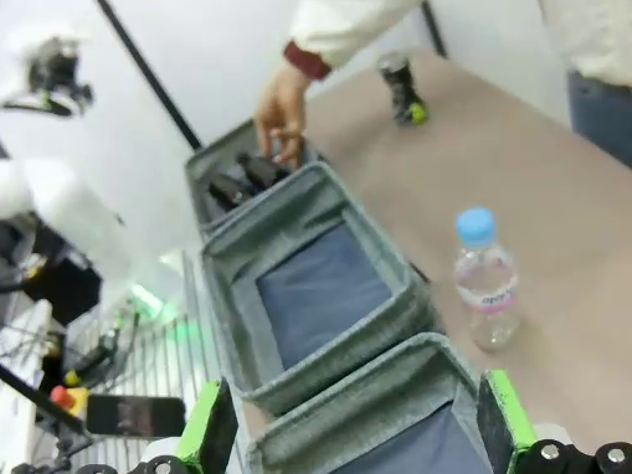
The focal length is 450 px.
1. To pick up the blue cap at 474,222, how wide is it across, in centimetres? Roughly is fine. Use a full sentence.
The width across the blue cap at 474,222 works out to 3 cm.
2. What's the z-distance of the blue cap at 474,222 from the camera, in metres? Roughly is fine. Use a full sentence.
The camera sees the blue cap at 474,222 at a depth of 0.35 m.
